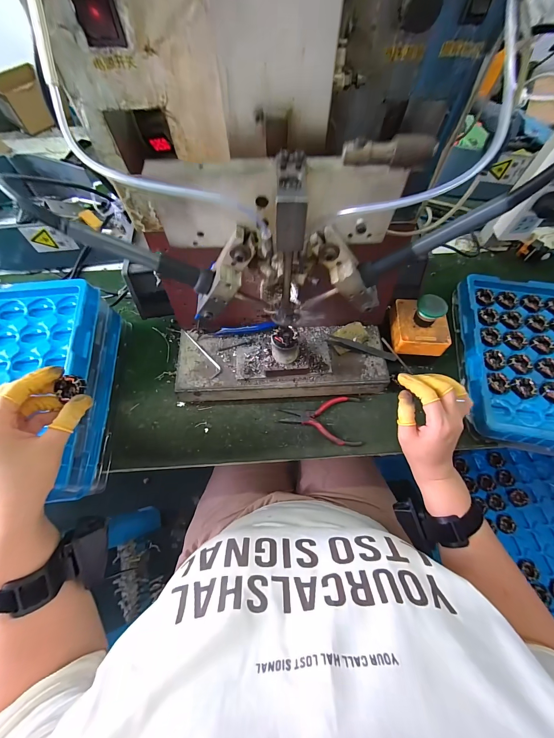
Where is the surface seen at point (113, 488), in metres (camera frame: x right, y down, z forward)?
(-0.575, 0.423, 1.027)

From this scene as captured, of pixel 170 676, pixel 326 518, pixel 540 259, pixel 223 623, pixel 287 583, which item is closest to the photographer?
pixel 170 676

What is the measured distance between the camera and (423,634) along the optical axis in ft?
0.69

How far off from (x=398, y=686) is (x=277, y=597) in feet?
0.32

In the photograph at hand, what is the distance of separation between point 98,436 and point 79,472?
1.93 inches

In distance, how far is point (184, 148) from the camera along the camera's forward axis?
0.782ft

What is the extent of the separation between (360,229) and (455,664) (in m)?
0.31

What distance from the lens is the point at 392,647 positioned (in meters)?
0.20

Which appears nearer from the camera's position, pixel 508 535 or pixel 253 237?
pixel 253 237

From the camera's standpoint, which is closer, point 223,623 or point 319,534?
point 223,623

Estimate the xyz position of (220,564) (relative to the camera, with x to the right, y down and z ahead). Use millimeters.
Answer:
(-52, 179, 266)

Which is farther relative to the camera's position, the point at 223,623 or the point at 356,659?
the point at 223,623

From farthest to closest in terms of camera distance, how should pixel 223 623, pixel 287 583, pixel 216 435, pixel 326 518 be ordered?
pixel 216 435, pixel 326 518, pixel 287 583, pixel 223 623

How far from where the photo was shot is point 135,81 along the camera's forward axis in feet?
0.66

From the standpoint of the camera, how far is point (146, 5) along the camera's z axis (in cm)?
17.0

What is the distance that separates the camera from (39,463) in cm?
26.5

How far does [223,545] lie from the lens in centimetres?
28.6

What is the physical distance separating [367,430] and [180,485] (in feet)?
3.10

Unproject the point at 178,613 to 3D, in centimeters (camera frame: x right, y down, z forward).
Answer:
(-7.9, 19.6, 23.3)

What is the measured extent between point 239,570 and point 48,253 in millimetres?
620

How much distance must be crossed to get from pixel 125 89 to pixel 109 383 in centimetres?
33.2

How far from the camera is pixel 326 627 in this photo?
21.6 cm

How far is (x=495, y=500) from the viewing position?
0.58 metres
